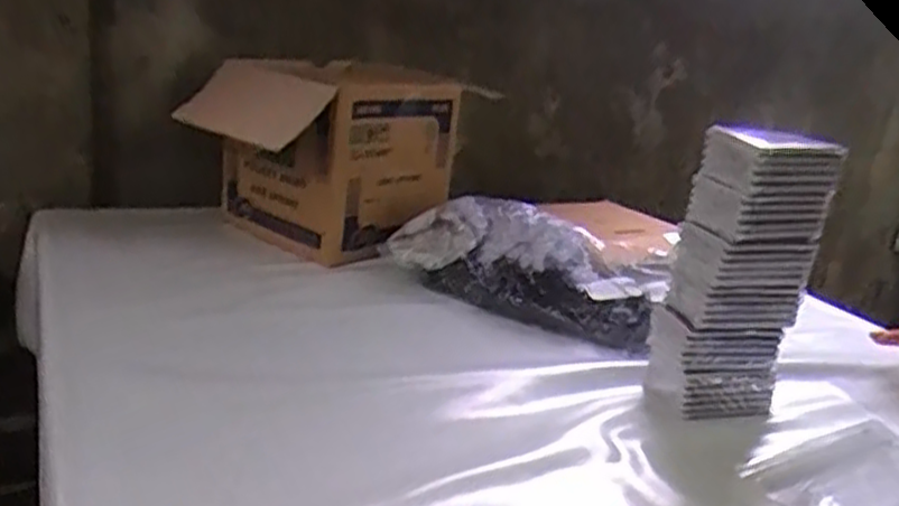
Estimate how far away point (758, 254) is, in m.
0.935
